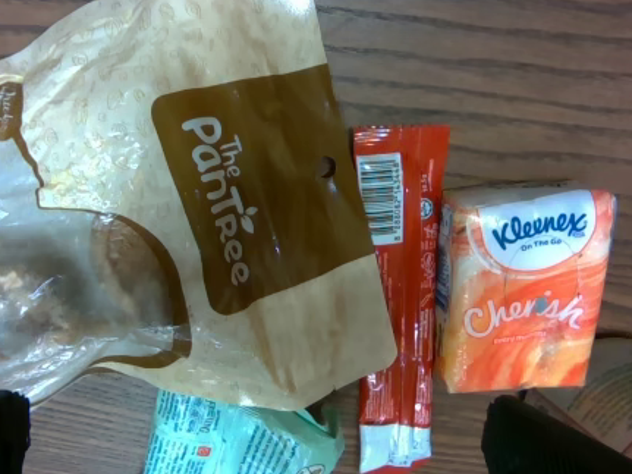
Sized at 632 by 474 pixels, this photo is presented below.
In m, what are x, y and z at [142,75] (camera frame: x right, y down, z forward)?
(-0.052, -0.049, 0.138)

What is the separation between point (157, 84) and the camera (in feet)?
0.455

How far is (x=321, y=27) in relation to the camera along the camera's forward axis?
16.3 cm

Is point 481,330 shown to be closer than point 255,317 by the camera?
No

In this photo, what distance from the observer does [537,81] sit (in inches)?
6.97

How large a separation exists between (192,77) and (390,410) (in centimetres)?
15.1

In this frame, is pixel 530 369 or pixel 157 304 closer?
pixel 157 304

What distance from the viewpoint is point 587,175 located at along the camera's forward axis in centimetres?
19.0

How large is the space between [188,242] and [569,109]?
0.143 m

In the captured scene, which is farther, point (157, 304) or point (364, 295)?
point (364, 295)

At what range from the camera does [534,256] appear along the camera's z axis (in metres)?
0.168

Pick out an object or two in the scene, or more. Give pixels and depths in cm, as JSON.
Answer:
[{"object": "orange Kleenex pack", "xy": [527, 289], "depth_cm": 17.3}, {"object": "teal packet", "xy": [233, 451], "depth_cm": 18.3}, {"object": "red sachet", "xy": [398, 304], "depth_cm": 18.5}]

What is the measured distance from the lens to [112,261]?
5.94 inches

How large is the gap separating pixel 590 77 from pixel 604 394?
113mm

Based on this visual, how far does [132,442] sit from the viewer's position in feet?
0.679

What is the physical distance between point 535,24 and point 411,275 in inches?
3.76

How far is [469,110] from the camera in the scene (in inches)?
6.98

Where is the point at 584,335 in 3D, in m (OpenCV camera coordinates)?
(0.095, 0.035, 0.181)
